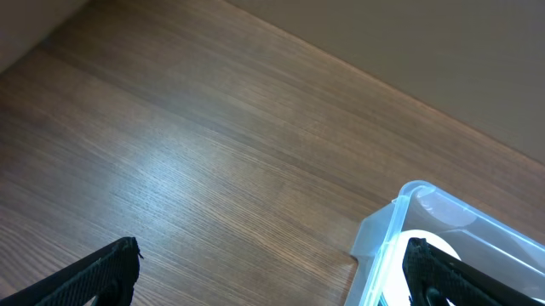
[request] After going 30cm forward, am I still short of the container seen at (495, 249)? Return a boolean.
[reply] false
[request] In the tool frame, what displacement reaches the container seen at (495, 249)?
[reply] 27.4cm right; 18.2cm down; 18.0cm forward
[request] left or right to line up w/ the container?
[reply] right
